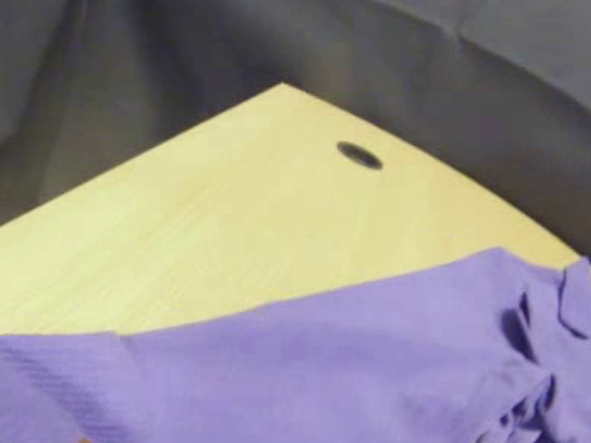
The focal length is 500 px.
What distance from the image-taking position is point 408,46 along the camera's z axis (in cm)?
69.5

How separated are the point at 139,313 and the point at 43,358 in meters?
0.067

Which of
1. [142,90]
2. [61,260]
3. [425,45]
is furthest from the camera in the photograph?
[142,90]

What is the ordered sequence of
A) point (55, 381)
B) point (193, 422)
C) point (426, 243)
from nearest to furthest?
point (55, 381), point (193, 422), point (426, 243)

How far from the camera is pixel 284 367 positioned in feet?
0.754

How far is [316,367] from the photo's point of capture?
237mm

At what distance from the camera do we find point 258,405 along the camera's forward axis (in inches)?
8.08

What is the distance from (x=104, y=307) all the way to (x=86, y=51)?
2.808 feet

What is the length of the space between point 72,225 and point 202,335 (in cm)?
10.7

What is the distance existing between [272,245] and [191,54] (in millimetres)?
666

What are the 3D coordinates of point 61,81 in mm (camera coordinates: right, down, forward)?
(-440, -326, 858)

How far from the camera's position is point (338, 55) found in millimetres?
744

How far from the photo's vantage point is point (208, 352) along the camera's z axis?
21.7cm

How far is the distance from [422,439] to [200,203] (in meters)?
0.215

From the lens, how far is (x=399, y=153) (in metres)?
0.608

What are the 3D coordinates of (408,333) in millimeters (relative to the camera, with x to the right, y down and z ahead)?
(73, 70, 284)

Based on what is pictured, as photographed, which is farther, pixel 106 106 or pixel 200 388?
pixel 106 106

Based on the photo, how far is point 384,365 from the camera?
10.07 inches

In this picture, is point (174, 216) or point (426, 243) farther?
point (426, 243)

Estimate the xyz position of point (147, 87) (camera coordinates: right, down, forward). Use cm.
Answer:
(-27.6, -30.4, 91.3)

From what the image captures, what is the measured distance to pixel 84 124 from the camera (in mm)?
968

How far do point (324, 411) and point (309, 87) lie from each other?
659mm
